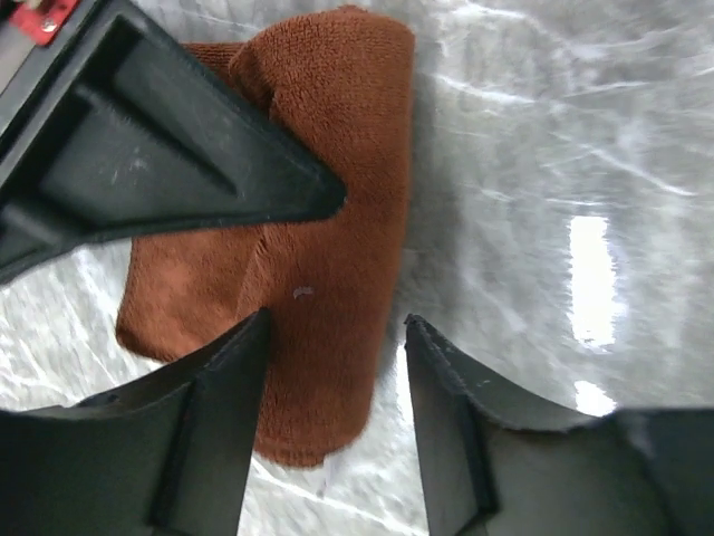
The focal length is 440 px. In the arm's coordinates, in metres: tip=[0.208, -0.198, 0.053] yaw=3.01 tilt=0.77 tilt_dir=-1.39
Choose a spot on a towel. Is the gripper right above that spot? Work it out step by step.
Towel: pixel (325, 223)
Where the gripper would land: (338, 322)
Gap right in the image ≈ -0.005 m
Gap up in the image ≈ 0.034 m
Image right, in the arm's axes = (cos(yaw), sin(yaw)) = (cos(3.01), sin(3.01)) = (-0.991, 0.131)
Image up, in the arm's axes = (-sin(yaw), cos(yaw)) = (-0.131, -0.991)
Move = gap right × image right + gap up × image up = -0.005 × (-0.991, 0.131) + 0.034 × (-0.131, -0.991) = (0.001, -0.034) m
New position = tip + move = (0.208, -0.198) + (0.001, -0.034) = (0.209, -0.232) m
Length of the move = √(0.001² + (-0.034)²) = 0.034 m
Lined up (within 0.02 m)? 0.034 ≥ 0.02, so no
